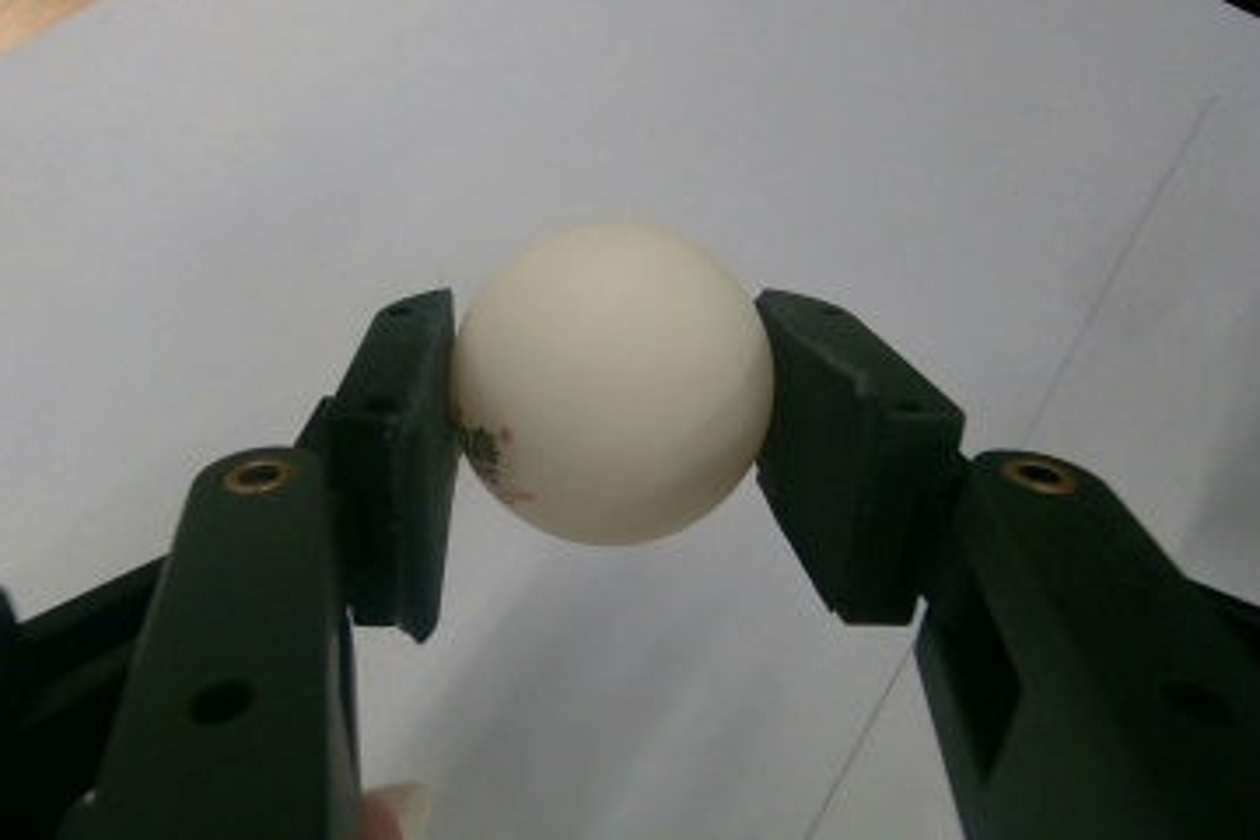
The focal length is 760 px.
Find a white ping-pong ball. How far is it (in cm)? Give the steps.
Location: (586, 432)
Endpoints: (453, 385), (771, 385)
Apparent span = 771 - 453 = 318 px
Actual span ≈ 4.3 cm
Depth = focal length · actual span / apparent span = 760 · 4.3 / 318 = 10.3 cm
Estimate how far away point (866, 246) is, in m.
0.228
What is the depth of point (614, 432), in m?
0.094
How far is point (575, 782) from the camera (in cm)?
15.5
